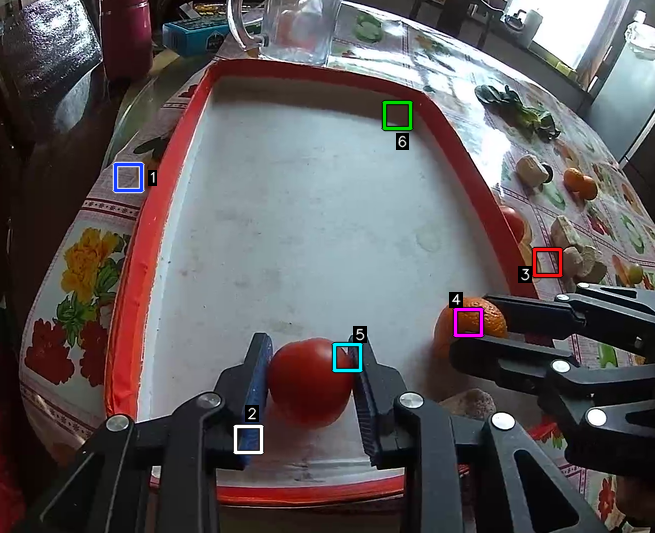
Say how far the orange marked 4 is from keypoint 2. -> 4.1 in
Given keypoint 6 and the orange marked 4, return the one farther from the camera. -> keypoint 6
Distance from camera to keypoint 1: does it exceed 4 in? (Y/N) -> Y
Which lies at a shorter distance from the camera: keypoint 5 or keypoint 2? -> keypoint 2
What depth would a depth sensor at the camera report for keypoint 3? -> 8.7 in
